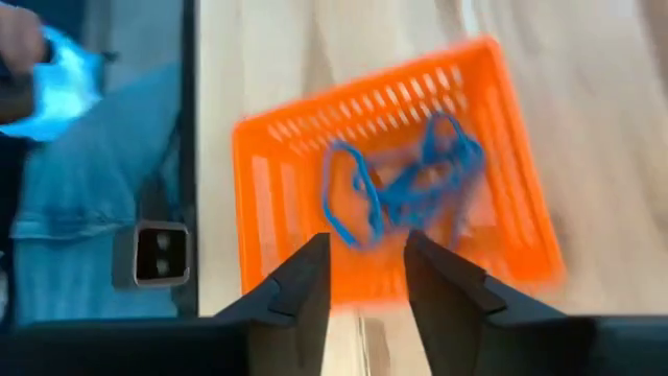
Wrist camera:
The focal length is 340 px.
After a 20 centimeters push forward along its pointing axis, is the end effector still shy of the orange basket @ column 372, row 113? Write 1 for yes and 0 for no.
0
Vertical misalignment, gripper frame, to the orange basket @ column 372, row 113: how much and which way?
Up by 2.6 centimeters.
